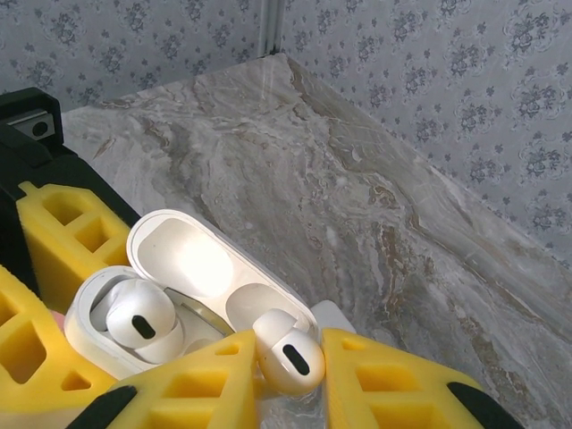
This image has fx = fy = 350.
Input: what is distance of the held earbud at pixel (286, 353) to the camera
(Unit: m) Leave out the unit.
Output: 0.081
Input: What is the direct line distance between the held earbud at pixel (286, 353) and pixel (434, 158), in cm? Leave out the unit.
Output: 61.6
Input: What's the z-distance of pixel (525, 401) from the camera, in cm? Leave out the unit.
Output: 37.8
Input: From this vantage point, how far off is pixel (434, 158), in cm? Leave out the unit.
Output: 62.2
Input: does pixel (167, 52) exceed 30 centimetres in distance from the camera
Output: yep
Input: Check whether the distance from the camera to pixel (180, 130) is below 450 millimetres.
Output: nope
